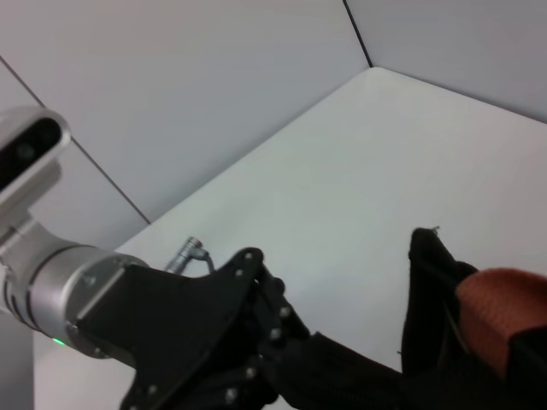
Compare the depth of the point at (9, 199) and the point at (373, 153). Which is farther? point at (373, 153)
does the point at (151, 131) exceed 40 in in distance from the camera no
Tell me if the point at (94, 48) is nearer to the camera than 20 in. no
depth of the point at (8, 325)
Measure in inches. 29.9
